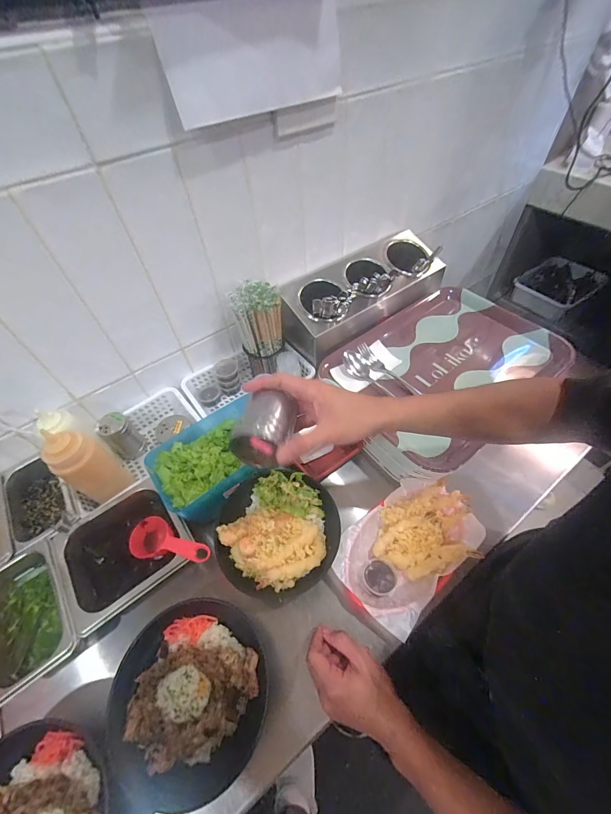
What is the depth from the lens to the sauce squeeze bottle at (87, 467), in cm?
53.8
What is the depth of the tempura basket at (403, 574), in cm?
50.4
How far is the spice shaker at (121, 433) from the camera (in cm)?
62.6
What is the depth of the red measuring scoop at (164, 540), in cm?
50.1
